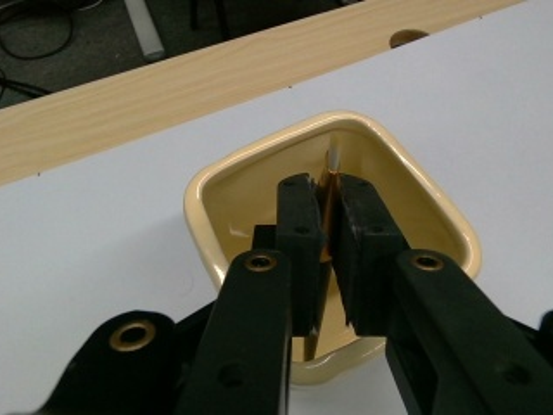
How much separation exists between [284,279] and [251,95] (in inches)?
11.31

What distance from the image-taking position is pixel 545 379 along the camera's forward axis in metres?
0.047

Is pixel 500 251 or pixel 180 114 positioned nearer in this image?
pixel 500 251

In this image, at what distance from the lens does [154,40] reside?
4.202ft

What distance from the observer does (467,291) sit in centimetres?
6.4

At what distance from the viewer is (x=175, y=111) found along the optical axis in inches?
12.92

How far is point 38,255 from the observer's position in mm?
247

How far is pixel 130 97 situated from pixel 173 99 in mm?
39

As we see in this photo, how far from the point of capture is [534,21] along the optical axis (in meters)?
0.339

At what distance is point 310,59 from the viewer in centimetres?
35.2

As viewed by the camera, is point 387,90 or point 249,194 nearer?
point 249,194

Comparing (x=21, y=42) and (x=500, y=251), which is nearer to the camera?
(x=500, y=251)

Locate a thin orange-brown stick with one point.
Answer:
(330, 159)

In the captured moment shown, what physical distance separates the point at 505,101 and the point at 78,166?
335mm

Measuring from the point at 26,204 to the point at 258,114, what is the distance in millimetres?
174

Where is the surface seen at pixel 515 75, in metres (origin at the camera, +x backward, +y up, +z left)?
(-0.307, 0.113, -0.205)

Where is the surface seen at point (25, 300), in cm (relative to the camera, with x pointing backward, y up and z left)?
(-23.3, -5.6, 15.0)

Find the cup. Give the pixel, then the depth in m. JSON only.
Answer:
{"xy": [208, 184], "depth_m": 0.136}

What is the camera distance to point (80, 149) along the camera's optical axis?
313 millimetres
